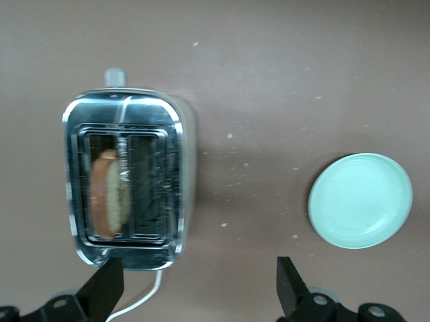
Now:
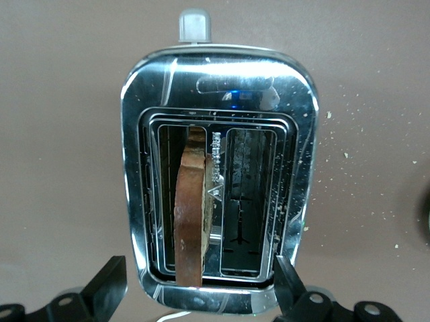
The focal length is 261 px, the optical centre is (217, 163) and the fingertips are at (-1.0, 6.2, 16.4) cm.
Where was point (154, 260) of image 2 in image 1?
[86, 229]
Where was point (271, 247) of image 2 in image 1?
[165, 215]
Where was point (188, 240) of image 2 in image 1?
[101, 203]
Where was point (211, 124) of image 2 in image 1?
[119, 133]
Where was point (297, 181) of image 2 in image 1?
[174, 166]
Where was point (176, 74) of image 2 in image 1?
[97, 104]
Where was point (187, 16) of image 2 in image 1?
[110, 72]
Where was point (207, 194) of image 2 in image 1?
[118, 177]
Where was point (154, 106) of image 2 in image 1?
[84, 122]
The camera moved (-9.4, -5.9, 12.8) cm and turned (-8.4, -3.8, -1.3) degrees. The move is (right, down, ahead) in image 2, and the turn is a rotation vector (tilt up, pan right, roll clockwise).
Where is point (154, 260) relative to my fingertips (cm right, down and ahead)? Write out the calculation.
In image 1: (86, 229)
Lens distortion: small
Corrected for the turn = (86, 229) rotated by (8.4, 3.8, 1.3) degrees = (109, 186)
Disparity in y = 186 - 260 = -74 px
Pixels from centre = 186 - 163 = 23 px
Depth = (focal length * move down - pixels from centre * move ahead) / disparity = (261 * (-5.9) - 23 * 12.8) / (-74) = (-1539.9 - 294.4) / (-74) = -1834.3 / (-74) = 24.8 cm
Right of the camera = (x - centre x) * depth / focal length = (154 - 217) * 24.8 / 261 = -6.0 cm
Down from the camera = (y - centre y) * depth / focal length = (260 - 163) * 24.8 / 261 = 9.2 cm
From the fingertips = (right, down, depth) - fingertips = (-6.0, 9.2, 24.8) - (-1.0, 6.2, 16.4) = (-5.0, 3.0, 8.4) cm
Is that point where the fingertips would close? no
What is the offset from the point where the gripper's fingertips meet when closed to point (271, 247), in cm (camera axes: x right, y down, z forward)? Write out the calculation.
In image 1: (165, 215)
Lens distortion: small
Corrected for the turn = (165, 215) rotated by (8.4, 3.8, 1.3) degrees = (183, 175)
Disparity in x = 183 - 271 = -88 px
Pixels from centre = 183 - 217 = -34 px
Depth = (focal length * move right - pixels from centre * move ahead) / disparity = (261 * (-9.4) - (-34) * 12.8) / (-88) = (-2453.4 - (-435.2)) / (-88) = -2018.2 / (-88) = 22.9 cm
Right of the camera = (x - centre x) * depth / focal length = (271 - 217) * 22.9 / 261 = 4.7 cm
Down from the camera = (y - centre y) * depth / focal length = (247 - 163) * 22.9 / 261 = 7.4 cm
From the fingertips = (right, down, depth) - fingertips = (4.7, 7.4, 22.9) - (-1.0, 6.2, 16.4) = (5.7, 1.2, 6.5) cm
Is that point where the fingertips would close? no
